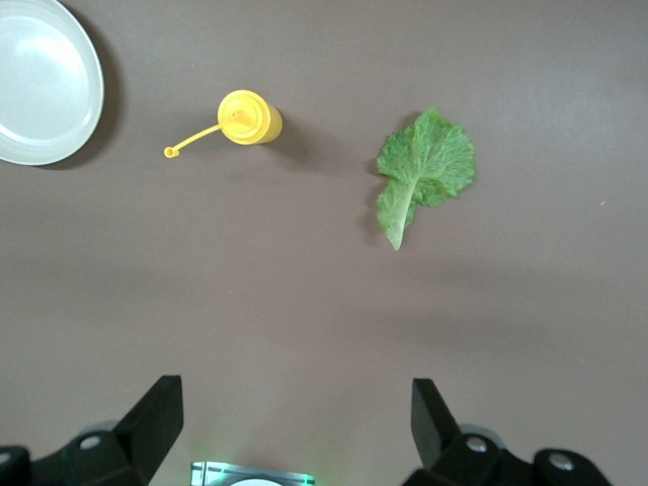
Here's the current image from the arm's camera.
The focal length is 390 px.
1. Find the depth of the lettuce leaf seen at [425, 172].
~0.485 meters.
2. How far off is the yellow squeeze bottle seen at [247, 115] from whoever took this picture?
~0.343 meters.
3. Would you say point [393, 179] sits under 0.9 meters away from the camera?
Yes.
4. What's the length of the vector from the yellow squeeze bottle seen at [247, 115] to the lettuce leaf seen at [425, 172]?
~0.240 meters.
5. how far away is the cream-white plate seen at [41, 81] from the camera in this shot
~0.468 meters.
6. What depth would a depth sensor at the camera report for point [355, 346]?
~0.571 meters.
